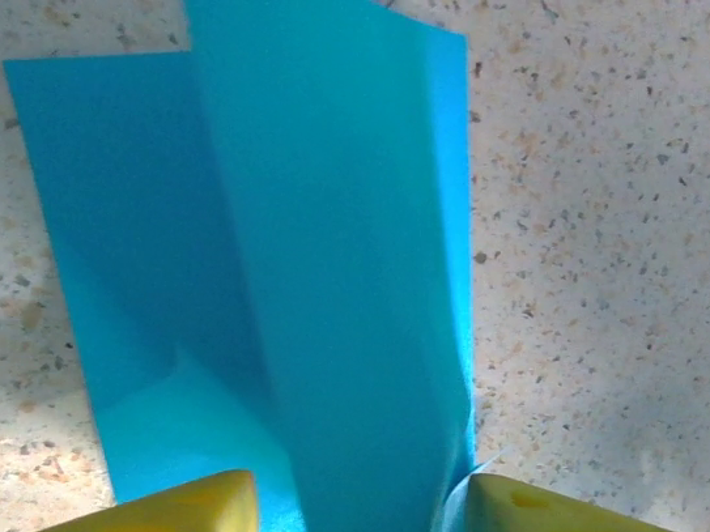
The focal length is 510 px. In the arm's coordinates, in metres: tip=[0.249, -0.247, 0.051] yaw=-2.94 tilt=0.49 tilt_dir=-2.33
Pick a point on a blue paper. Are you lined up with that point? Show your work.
Blue paper: at (255, 195)
Where the gripper would land: (302, 424)
Offset right in the picture ≈ -0.009 m
Offset up in the picture ≈ 0.056 m
Picture right, in the arm's axes = (cos(yaw), sin(yaw)) = (cos(-2.94), sin(-2.94)) = (-0.980, -0.200)
Picture up, in the arm's axes = (-sin(yaw), cos(yaw)) = (0.200, -0.980)
Move = offset right × picture right + offset up × picture up = -0.009 × (-0.980, -0.200) + 0.056 × (0.200, -0.980) = (0.020, -0.053) m
Goal = tip + move = (0.249, -0.247) + (0.020, -0.053) = (0.269, -0.300) m
Distance to move = √(0.020² + (-0.053)²) = 0.057 m
Lined up (within 0.02 m)? 0.057 ≥ 0.02, so no
